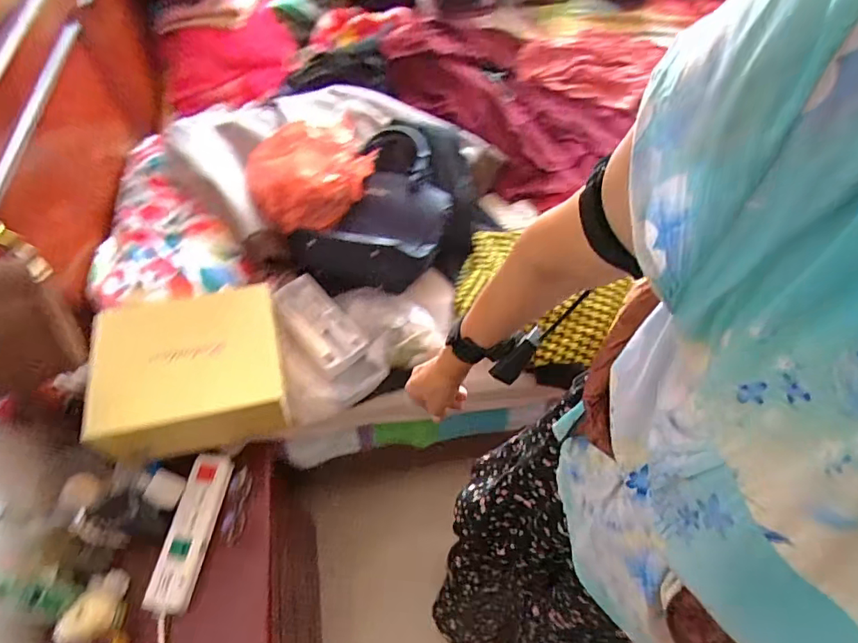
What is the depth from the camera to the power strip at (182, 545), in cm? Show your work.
Edge pixels: (218, 454), (161, 616)
True size across the view: about 29.2 cm
Size in pixels = sqrt((218 - 161)^2 + (616 - 454)^2) = 172 px
Focal length: about 500 px
Distance = focal length * true size / size in pixels = 500 * 29.2 / 172 = 84.9 cm
